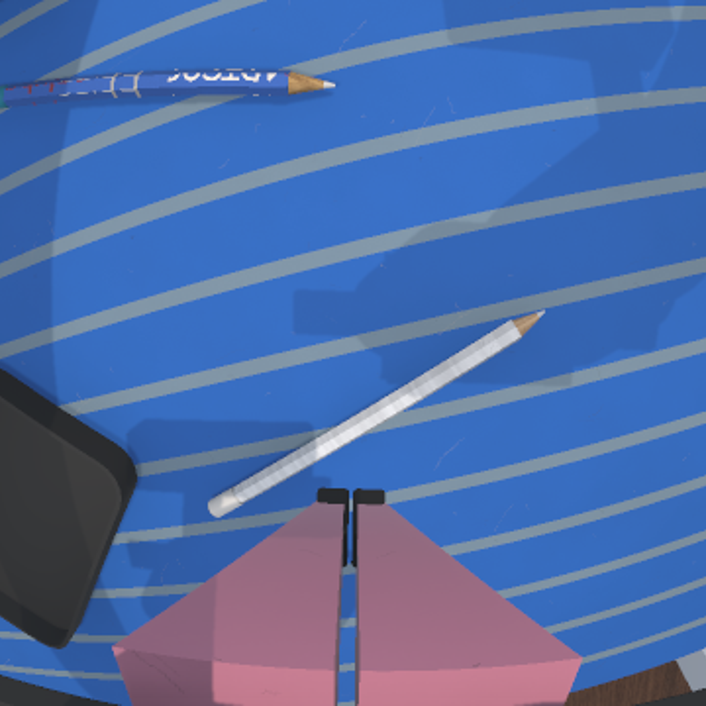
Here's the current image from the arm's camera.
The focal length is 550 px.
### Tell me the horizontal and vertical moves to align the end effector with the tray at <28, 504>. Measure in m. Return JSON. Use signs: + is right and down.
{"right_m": -0.153, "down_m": 0.055}

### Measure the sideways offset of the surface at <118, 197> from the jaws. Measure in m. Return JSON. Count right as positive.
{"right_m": -0.085}

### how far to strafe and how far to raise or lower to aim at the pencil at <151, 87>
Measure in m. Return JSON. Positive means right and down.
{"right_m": -0.067, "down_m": -0.116}

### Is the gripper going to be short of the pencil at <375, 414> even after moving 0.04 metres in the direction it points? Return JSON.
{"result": true}

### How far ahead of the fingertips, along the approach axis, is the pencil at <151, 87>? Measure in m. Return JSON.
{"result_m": 0.060}

